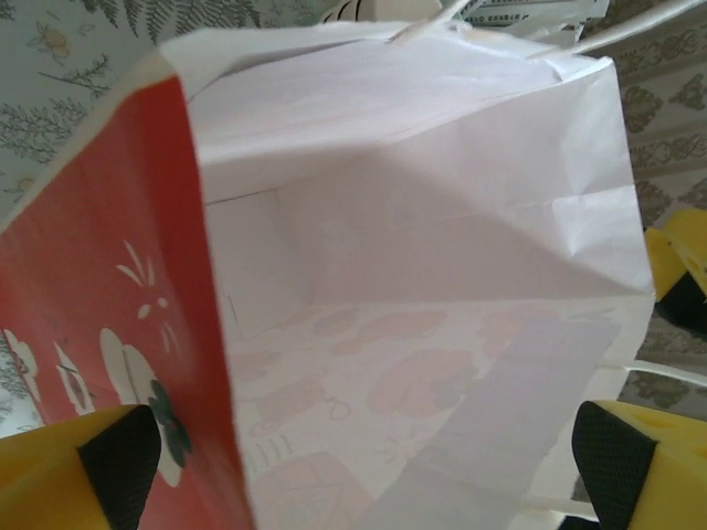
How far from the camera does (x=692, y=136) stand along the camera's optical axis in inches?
23.39

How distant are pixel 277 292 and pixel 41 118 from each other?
0.196 m

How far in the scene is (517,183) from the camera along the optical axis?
23.4cm

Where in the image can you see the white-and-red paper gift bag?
(442,277)

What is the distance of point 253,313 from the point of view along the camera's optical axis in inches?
13.51

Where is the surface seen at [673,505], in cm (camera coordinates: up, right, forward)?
(-3.7, 4.9, 6.6)

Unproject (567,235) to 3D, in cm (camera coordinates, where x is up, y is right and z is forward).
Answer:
(1.6, 11.3, 23.1)

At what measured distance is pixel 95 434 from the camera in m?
0.076

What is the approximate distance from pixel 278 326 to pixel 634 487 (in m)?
0.302

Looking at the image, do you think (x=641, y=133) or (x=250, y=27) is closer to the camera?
(x=250, y=27)

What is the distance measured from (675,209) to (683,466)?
0.699 metres

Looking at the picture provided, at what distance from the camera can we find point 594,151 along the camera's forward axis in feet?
0.667

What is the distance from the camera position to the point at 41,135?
25.6 cm

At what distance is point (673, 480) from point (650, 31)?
76.0 centimetres

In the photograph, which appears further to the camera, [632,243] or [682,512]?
[632,243]

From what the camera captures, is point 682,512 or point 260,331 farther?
point 260,331

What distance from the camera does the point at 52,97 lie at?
10.27 inches

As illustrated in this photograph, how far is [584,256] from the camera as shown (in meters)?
0.229
